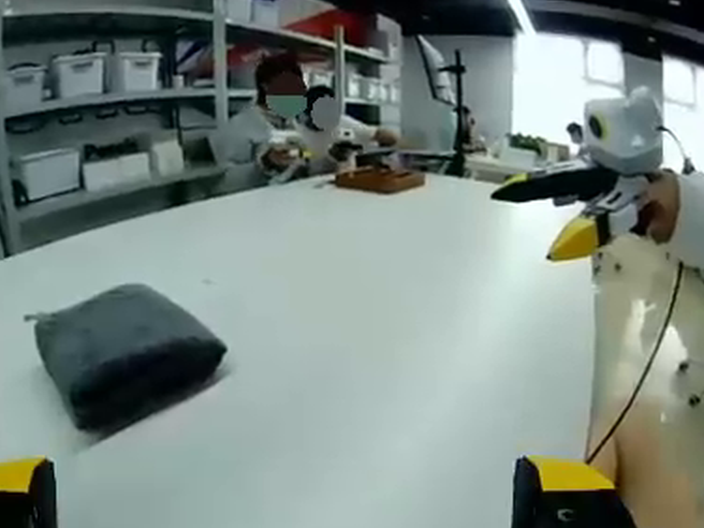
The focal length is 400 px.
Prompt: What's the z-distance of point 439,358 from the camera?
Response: About 0.46 m

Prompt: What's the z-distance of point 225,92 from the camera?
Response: About 2.42 m

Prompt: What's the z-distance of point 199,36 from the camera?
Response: About 2.79 m

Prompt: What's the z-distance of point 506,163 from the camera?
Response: About 3.20 m

